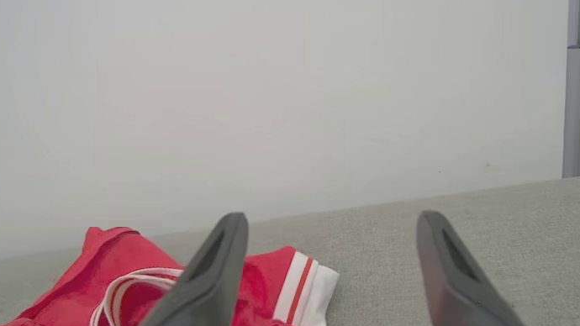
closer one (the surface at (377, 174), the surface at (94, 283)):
The surface at (94, 283).
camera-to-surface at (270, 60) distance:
0.541 meters.
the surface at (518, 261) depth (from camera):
0.307 meters.
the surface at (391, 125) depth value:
0.555 meters.
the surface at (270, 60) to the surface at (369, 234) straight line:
0.271 meters.
